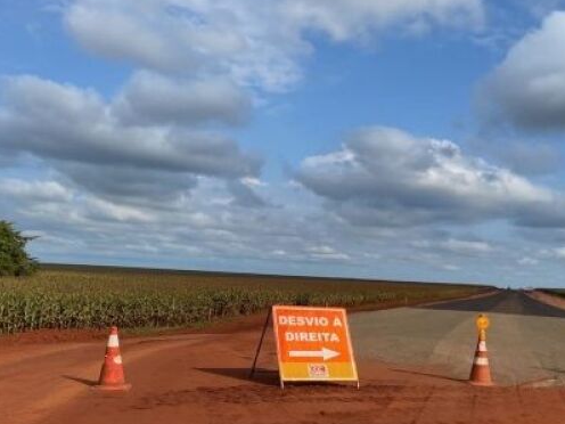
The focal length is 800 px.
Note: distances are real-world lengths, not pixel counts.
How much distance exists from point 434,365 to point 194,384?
5681 millimetres

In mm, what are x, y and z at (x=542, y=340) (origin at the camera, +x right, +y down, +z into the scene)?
(7422, 3652, 23307)

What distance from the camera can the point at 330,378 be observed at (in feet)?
40.0

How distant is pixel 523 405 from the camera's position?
11300 mm

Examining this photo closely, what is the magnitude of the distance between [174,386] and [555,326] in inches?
891

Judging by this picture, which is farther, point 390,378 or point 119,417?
point 390,378

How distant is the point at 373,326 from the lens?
87.0ft

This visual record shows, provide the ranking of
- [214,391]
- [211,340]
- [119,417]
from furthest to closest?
[211,340] → [214,391] → [119,417]

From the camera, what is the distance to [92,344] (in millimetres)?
20583

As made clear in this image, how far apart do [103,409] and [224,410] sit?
1492mm

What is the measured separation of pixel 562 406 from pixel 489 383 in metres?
1.96

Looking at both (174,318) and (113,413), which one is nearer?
(113,413)

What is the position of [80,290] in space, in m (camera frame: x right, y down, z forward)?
(-8.28, 3.20, 32.78)

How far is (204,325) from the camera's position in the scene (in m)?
33.4

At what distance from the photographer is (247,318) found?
38.9 metres

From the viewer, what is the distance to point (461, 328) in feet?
85.4

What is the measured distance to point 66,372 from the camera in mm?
13241

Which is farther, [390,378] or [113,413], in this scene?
[390,378]

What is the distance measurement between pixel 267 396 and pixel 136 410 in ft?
7.15

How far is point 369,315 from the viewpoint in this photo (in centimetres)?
3514

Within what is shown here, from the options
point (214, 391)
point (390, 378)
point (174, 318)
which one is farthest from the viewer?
point (174, 318)

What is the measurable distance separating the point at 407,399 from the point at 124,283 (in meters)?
33.5

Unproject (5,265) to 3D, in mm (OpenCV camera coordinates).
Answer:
(-16779, 3208, 48215)
